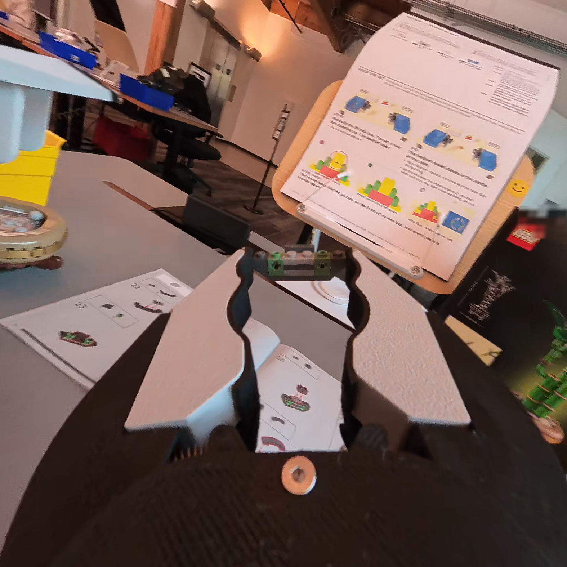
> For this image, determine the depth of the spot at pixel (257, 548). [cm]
Looks like 4.4 cm.
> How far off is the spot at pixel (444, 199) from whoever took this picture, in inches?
It's roughly 15.7 in from the lens.
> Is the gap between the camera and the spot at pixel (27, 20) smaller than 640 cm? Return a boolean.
true
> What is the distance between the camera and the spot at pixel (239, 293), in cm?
I'd estimate 10.3 cm.
